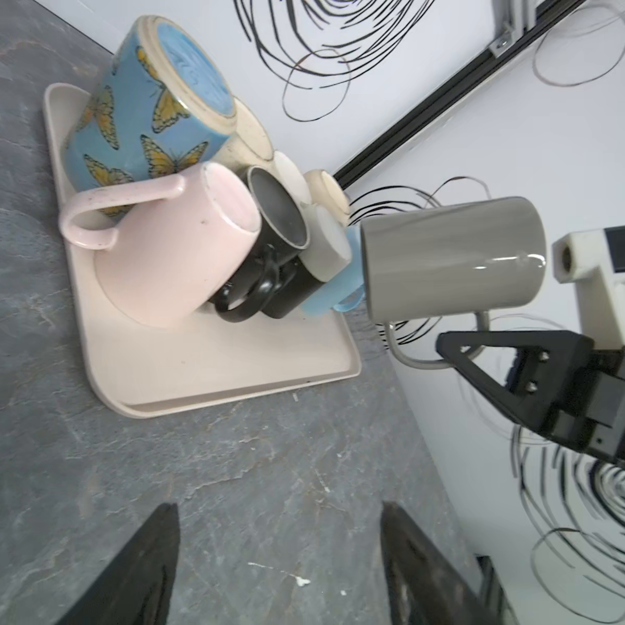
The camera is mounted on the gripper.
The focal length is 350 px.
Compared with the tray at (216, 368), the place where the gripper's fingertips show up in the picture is lower.
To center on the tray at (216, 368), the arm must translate left.
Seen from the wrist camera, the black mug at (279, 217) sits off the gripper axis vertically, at 28 mm up.
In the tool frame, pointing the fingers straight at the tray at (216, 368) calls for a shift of 50 mm left and 81 mm down.
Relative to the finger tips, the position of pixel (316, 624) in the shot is lower.
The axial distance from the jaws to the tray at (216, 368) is 188 mm.
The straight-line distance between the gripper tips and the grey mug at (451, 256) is 200 mm.
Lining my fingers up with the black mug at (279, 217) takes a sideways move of 3 mm right.
